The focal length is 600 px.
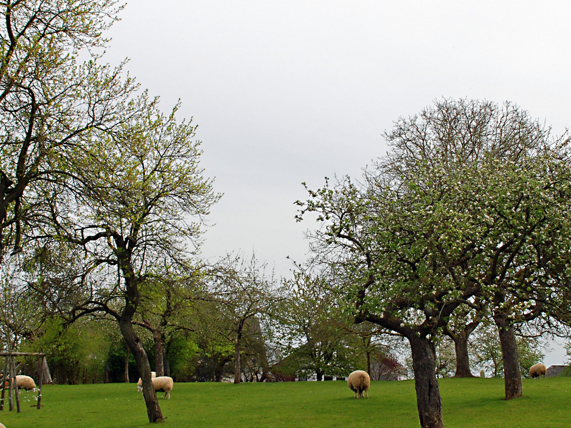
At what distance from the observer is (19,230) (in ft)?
60.7

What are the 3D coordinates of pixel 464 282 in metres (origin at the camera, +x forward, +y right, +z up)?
(15.67, 4.73, -1.80)

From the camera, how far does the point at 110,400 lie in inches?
1414

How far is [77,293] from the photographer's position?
78.7ft

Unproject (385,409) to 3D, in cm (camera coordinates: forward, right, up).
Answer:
(2685, 450, -873)

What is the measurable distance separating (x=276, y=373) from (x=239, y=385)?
48.0 feet

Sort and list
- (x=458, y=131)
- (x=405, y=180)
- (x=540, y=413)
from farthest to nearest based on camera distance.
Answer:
(x=458, y=131) → (x=540, y=413) → (x=405, y=180)

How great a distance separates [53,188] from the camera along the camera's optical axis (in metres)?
19.0

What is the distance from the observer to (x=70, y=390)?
150ft

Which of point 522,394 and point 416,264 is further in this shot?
point 522,394

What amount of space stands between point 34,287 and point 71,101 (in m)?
6.57

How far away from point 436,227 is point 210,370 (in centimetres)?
5778

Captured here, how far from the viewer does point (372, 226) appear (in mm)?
16354

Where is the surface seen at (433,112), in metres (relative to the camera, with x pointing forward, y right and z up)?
(33.57, 8.42, 5.73)

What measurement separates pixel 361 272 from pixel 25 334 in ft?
76.4

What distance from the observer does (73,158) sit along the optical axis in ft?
58.8

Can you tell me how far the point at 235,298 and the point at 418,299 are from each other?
2767cm

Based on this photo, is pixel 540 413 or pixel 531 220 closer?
pixel 531 220

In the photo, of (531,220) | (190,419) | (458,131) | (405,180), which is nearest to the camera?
(531,220)

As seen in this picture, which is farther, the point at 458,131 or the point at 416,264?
the point at 458,131

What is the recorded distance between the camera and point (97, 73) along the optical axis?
63.9ft

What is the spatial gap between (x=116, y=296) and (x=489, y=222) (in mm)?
16104

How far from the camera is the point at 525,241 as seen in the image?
50.4 ft
